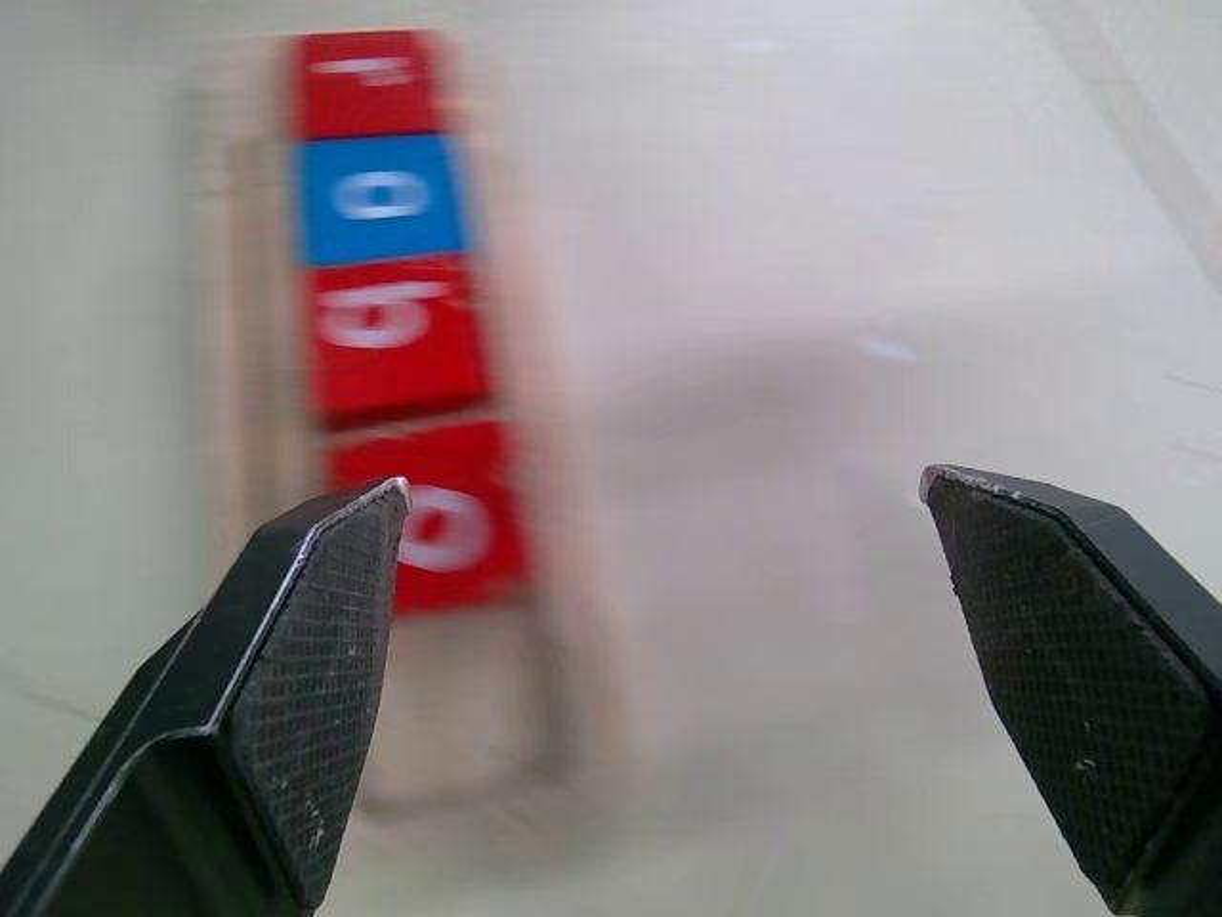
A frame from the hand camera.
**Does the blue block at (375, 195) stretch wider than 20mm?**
yes

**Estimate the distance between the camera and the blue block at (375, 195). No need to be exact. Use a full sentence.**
The blue block at (375, 195) lies at roughly 154mm from the camera.

